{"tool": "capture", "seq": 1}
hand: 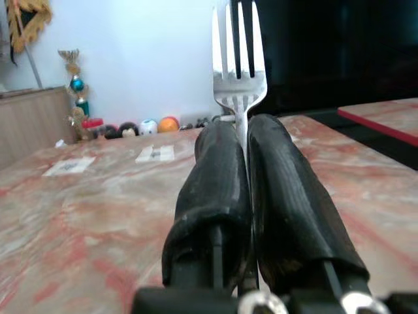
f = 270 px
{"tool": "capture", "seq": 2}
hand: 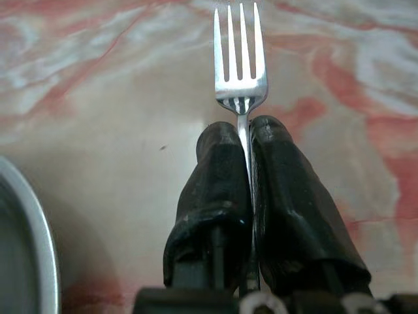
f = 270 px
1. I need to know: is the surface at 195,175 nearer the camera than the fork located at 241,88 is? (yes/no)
Yes.
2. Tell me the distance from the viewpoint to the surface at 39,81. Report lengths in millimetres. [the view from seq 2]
177 millimetres.
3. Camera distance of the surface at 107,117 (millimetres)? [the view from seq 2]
159 millimetres.
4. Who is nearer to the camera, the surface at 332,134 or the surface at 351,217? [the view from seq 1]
The surface at 351,217.
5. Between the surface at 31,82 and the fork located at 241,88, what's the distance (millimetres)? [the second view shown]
147 millimetres.
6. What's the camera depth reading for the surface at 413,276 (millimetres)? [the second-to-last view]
242 millimetres.
